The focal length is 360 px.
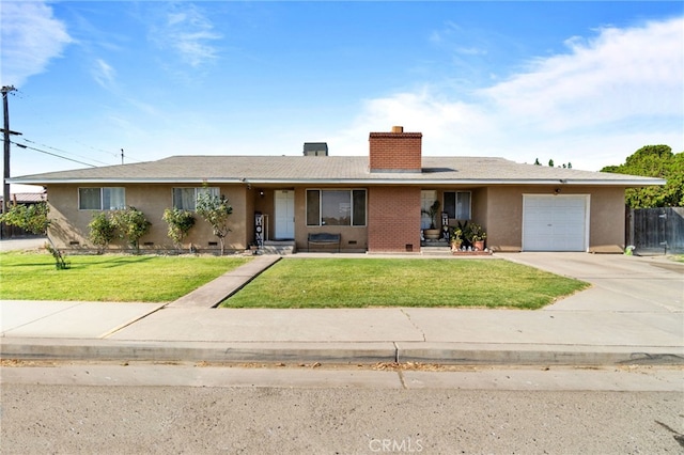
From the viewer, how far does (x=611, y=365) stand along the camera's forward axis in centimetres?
418

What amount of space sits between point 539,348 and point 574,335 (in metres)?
0.83

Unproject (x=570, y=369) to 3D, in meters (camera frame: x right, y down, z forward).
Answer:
(2.59, 1.61, 4.08)

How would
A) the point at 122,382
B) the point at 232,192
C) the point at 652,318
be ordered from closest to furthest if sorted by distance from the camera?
the point at 122,382 → the point at 652,318 → the point at 232,192

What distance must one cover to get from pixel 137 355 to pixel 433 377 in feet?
11.4

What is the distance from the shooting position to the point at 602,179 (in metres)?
12.9

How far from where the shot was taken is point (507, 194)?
13766 mm

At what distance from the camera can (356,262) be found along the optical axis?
11.3 metres

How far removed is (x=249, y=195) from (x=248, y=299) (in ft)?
27.0

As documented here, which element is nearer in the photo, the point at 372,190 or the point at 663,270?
the point at 663,270

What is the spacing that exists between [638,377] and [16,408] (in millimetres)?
6168

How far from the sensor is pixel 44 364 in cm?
424

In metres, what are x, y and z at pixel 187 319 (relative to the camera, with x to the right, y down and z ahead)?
(-2.31, 1.38, 5.39)

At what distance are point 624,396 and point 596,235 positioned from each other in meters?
12.6

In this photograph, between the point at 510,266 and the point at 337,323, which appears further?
the point at 510,266

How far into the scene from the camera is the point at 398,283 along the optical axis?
26.0 ft

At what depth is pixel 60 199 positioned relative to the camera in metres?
13.9

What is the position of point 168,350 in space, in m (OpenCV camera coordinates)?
(-2.09, 1.48, 4.32)

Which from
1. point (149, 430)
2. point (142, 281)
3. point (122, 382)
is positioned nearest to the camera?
point (149, 430)

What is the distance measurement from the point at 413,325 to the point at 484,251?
933 centimetres

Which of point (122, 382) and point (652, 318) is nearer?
point (122, 382)

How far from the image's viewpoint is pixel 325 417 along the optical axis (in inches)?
121

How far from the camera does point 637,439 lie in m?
2.77
